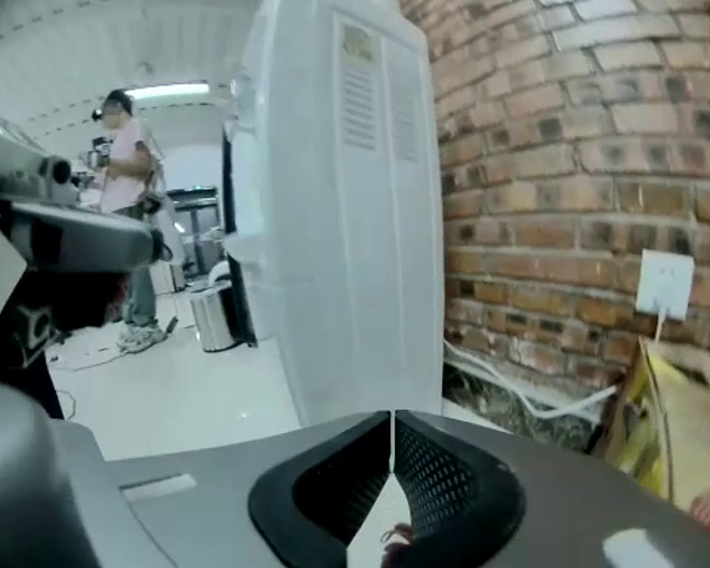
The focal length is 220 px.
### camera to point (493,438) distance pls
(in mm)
62 mm.

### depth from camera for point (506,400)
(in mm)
382 mm.

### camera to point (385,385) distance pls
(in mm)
319 mm.

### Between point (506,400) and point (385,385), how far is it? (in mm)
309 mm.

